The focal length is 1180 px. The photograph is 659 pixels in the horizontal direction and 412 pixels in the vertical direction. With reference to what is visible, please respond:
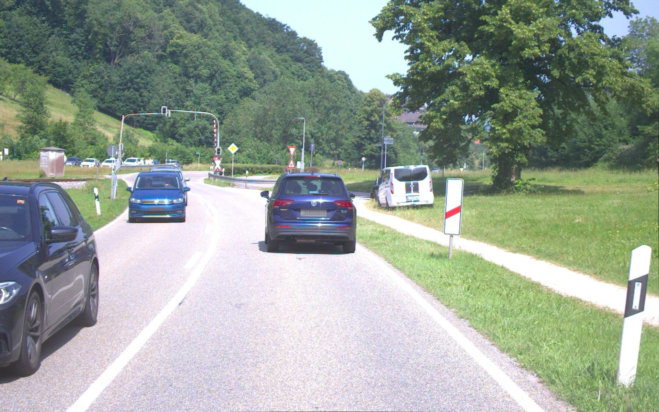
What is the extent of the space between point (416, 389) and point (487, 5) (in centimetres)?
5378

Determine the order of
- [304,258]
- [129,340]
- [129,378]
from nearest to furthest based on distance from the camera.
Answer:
1. [129,378]
2. [129,340]
3. [304,258]

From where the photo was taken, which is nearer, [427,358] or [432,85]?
[427,358]

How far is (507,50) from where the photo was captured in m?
60.9

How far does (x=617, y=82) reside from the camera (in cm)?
6036

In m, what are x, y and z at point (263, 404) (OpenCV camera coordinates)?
(-0.44, 1.38, 8.03)

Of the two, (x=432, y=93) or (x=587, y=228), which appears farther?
(x=432, y=93)

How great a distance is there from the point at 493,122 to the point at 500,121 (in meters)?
0.39

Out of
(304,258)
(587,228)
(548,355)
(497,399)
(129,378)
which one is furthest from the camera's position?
(587,228)

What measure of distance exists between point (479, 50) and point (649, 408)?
5461 cm

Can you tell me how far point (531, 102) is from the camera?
57059 millimetres

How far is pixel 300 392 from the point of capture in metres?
8.56

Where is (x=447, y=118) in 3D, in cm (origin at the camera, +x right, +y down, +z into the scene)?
(631, -436, 6164)

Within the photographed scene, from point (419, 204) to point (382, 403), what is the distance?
41551mm

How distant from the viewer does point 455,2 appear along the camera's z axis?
60.8 meters

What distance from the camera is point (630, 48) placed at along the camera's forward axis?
63068 millimetres

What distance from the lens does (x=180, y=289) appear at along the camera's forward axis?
16179 millimetres

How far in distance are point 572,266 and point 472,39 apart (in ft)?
135

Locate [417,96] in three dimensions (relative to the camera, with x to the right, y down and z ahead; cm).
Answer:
(487, -566, 6385)

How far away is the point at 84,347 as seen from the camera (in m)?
10.7

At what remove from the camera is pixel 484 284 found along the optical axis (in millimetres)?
16827

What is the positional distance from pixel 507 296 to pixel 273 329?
424cm
